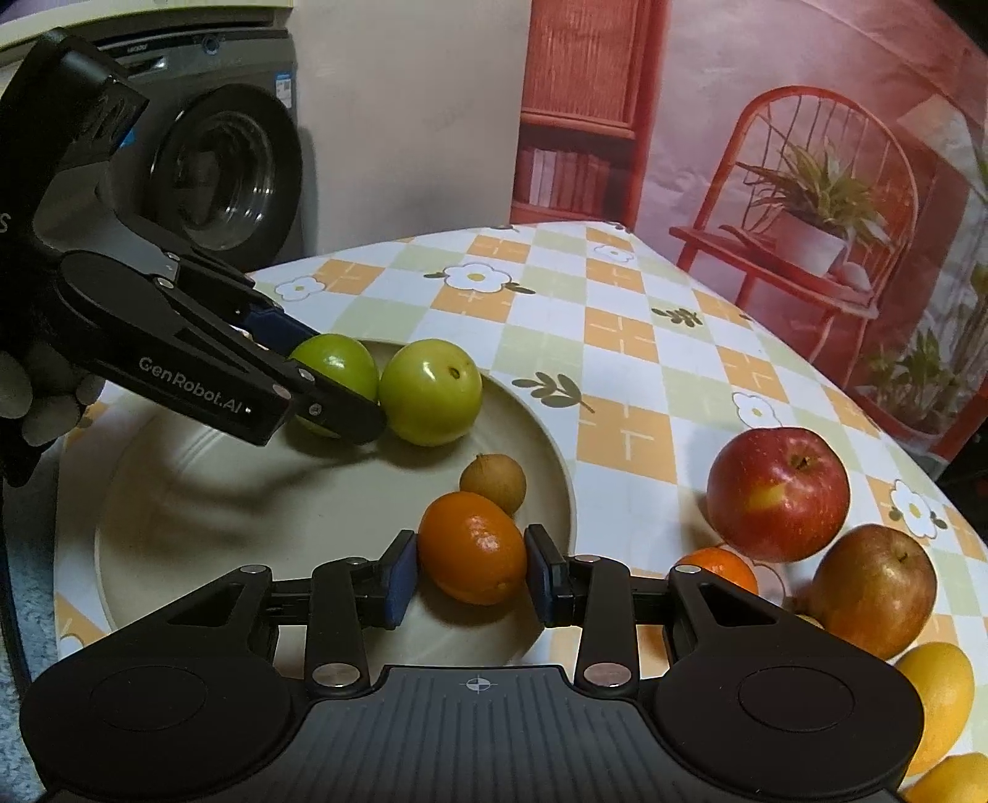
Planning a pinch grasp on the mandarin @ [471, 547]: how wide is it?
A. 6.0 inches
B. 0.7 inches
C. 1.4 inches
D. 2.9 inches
C.
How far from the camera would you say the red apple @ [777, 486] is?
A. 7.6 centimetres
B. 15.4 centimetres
B.
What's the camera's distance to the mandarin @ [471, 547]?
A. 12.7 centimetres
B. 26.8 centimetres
A.
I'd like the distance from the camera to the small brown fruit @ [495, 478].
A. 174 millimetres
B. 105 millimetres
A.
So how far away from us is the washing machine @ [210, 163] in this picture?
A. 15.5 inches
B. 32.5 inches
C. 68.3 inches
B.
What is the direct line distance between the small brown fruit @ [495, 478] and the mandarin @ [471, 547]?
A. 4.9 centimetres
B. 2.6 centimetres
A.
